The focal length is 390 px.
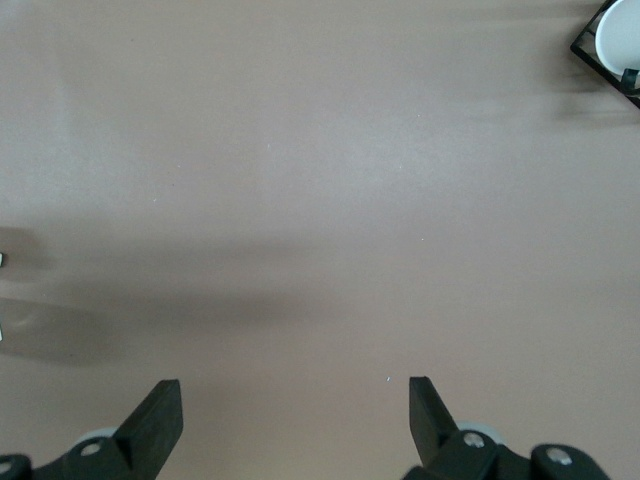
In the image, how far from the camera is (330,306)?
1.943 ft

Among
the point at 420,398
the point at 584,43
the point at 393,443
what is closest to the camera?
the point at 420,398

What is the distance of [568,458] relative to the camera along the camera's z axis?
0.304ft

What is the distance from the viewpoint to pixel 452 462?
3.73 inches

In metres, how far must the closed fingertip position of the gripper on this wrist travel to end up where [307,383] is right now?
0.473

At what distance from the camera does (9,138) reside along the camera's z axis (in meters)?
0.564

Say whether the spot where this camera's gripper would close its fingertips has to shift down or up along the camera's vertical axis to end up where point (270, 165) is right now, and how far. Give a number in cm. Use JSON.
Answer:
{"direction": "up", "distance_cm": 17.1}

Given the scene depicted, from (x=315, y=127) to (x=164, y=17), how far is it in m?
0.263

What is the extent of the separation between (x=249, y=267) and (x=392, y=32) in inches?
15.62

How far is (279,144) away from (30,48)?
0.380 m

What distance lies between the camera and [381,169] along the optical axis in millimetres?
566

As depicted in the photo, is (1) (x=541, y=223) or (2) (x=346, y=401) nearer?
(1) (x=541, y=223)

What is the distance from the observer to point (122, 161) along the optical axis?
568 millimetres

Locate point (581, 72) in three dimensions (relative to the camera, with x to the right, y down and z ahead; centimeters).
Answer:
(36.9, -24.1, 54.7)

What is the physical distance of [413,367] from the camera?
603 mm

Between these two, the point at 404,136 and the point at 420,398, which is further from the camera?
the point at 404,136

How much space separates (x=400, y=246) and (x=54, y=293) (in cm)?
53.7

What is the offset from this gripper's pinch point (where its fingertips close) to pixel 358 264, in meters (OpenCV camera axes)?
(0.065, -0.025, 0.420)

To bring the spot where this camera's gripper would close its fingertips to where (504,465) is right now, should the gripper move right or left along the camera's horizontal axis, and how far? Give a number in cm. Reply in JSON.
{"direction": "right", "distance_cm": 5.8}

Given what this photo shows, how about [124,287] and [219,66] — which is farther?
[124,287]

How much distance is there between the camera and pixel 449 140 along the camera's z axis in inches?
22.05

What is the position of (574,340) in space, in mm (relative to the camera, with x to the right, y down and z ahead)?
(391, 154, 595)

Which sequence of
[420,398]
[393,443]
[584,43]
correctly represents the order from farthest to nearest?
1. [393,443]
2. [584,43]
3. [420,398]

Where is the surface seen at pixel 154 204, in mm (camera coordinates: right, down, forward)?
(-251, -55, 575)

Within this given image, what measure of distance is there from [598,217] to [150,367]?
0.723 metres

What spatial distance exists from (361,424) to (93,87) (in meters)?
0.652

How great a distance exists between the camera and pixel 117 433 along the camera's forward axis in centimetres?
11.6
